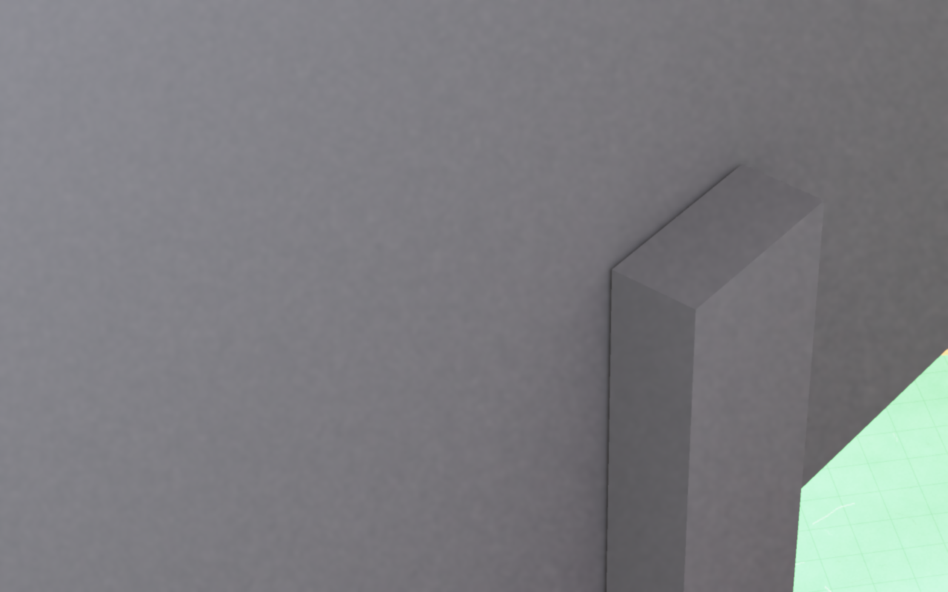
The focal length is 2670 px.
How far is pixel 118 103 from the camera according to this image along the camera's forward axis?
1.573ft

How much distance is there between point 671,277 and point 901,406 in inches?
15.91

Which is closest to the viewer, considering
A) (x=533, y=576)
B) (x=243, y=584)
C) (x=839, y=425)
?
(x=243, y=584)

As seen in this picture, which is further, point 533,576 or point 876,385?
point 876,385

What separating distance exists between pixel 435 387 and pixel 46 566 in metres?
0.12

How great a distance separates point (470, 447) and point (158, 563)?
107 mm

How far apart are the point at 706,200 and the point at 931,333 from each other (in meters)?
0.19

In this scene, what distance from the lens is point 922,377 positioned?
3.419 ft

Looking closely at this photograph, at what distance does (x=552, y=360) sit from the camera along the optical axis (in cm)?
64.6

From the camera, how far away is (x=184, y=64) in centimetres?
49.0

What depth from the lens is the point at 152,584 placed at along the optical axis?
1.799ft

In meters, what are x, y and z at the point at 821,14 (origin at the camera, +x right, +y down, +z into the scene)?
(0.089, -0.072, 0.686)

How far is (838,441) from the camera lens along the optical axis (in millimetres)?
807

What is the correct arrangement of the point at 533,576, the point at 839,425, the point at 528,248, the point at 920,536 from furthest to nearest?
the point at 920,536 > the point at 839,425 > the point at 533,576 > the point at 528,248

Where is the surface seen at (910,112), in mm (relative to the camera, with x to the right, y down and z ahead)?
(123, -52, 754)

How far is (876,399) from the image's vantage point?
81.8cm

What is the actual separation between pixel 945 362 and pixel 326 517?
0.51m

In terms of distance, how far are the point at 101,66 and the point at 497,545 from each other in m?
0.23

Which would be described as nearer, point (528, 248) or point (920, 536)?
point (528, 248)

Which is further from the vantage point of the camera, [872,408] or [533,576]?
[872,408]

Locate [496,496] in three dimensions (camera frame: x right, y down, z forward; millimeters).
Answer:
(6, 49, 651)

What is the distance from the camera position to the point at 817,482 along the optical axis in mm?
997

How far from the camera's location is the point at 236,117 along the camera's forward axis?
509 millimetres
